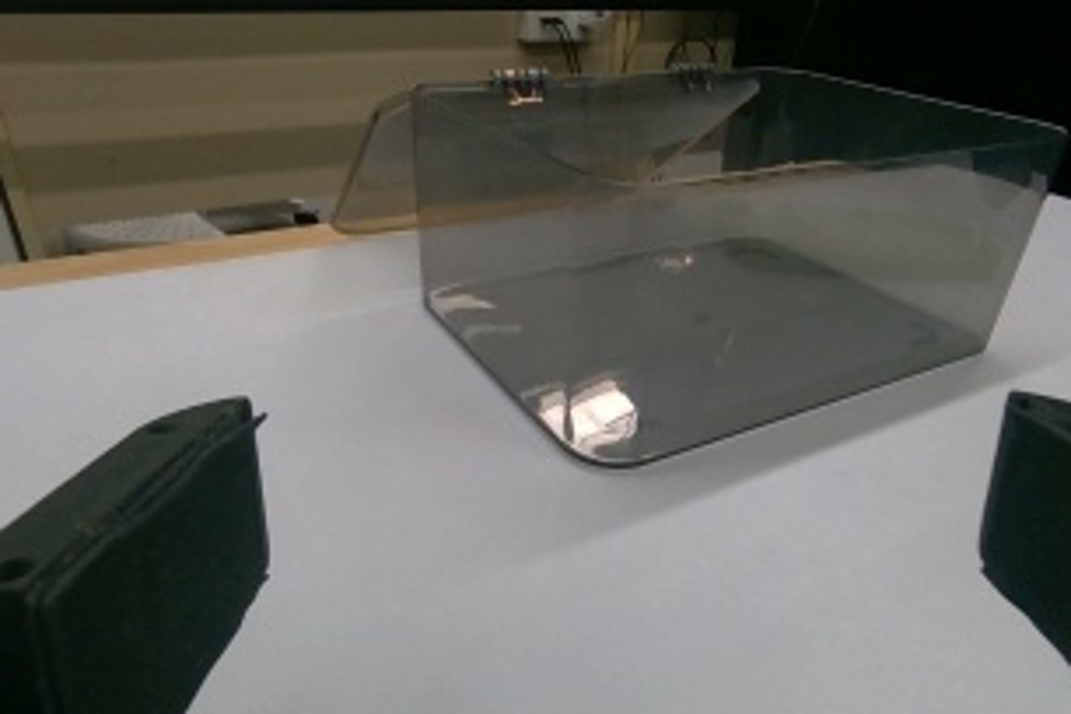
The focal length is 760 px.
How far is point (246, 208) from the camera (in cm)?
141.4
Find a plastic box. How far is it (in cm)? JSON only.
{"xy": [712, 253], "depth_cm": 22.9}
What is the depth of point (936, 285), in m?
0.298
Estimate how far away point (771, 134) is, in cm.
43.4
